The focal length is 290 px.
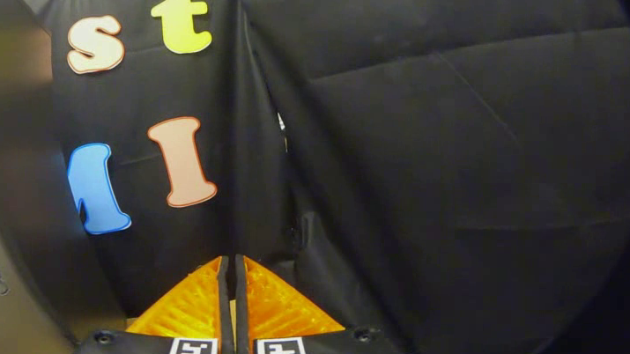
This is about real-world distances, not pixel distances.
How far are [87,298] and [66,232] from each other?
0.148m

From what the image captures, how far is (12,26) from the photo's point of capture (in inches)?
6.04

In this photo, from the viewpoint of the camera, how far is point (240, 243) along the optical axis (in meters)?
0.928

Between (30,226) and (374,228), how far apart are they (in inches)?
26.74

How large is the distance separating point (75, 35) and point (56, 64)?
0.423 ft

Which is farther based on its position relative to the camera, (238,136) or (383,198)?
(238,136)

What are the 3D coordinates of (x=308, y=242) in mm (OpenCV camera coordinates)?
(-11, 243, 907)

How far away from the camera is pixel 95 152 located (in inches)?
23.24

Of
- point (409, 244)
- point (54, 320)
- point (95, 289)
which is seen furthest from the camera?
point (409, 244)

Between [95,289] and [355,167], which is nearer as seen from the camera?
[95,289]

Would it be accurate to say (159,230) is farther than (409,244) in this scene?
Yes

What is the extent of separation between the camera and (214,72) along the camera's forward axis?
2.715 feet

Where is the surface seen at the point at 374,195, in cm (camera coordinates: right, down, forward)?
(14.1, 4.9, 64.9)

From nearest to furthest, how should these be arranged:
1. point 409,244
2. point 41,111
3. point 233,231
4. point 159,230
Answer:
point 41,111, point 409,244, point 159,230, point 233,231

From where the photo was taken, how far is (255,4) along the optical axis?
30.53 inches

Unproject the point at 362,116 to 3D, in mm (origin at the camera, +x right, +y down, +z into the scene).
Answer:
(111, -148, 617)

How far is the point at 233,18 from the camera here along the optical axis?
2.785 feet

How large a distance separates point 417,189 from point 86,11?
3.606 ft

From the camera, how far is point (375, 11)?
509mm

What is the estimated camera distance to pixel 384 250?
0.662 meters

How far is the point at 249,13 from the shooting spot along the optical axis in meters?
0.808

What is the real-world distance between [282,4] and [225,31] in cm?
27.2

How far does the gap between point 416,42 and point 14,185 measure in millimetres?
710
